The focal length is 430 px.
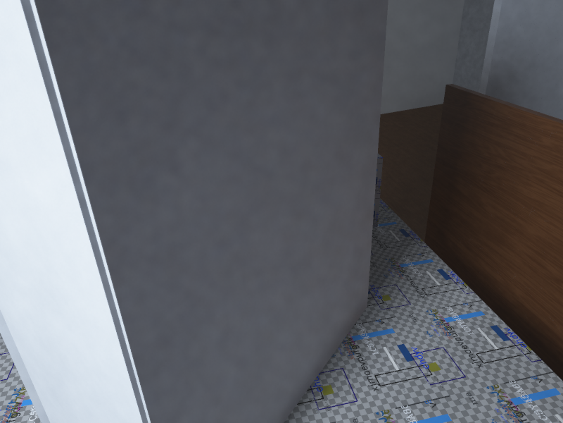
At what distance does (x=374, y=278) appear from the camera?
793mm

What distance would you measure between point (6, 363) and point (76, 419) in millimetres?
307

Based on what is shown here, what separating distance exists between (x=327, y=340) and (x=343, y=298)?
63mm

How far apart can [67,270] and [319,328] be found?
35.9cm

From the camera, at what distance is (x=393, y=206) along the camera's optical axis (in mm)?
2806

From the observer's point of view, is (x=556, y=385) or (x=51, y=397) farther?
(x=556, y=385)

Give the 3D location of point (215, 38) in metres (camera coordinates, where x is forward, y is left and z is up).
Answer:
(0.287, 0.044, 0.117)

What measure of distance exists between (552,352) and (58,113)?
1.065 meters

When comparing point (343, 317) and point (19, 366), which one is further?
point (343, 317)

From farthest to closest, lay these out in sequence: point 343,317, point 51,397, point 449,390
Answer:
point 343,317
point 449,390
point 51,397

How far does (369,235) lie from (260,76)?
1.231 ft

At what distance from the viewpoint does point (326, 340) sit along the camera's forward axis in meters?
0.598

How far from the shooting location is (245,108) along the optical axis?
331mm

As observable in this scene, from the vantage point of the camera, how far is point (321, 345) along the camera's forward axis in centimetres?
58.4

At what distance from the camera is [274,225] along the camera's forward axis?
406 mm

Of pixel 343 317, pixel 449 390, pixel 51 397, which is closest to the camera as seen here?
pixel 51 397

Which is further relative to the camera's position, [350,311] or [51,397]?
[350,311]

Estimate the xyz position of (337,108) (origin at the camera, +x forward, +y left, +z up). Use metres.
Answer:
(0.461, -0.061, 0.112)

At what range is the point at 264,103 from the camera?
34.9cm

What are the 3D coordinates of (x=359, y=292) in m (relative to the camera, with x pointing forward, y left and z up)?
(0.669, -0.122, -0.127)

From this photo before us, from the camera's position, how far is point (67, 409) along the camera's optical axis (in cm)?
42.5

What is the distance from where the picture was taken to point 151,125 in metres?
0.259

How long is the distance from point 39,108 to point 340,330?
0.523 meters
